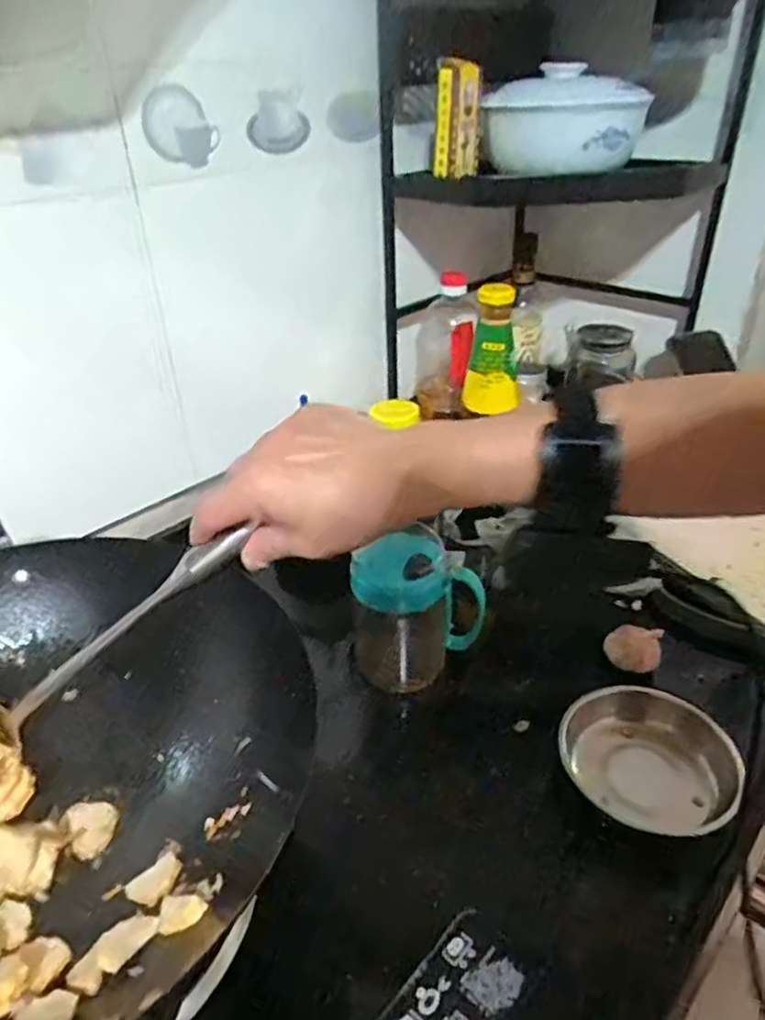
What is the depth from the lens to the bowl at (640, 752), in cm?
51.0
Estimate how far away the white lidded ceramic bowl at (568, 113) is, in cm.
72.3
